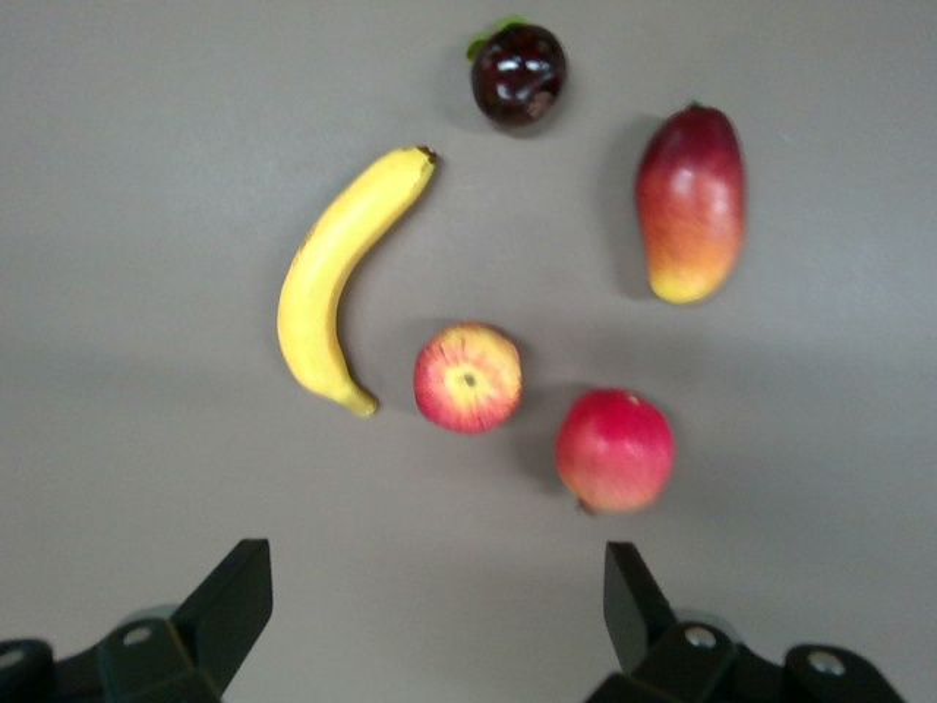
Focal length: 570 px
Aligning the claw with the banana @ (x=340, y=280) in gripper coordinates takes 80 mm to the left and 95 mm up.
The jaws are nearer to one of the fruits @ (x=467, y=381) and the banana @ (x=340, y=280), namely the fruits.
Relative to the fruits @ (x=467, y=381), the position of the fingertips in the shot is lower.
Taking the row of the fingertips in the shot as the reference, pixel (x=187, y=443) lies above it.
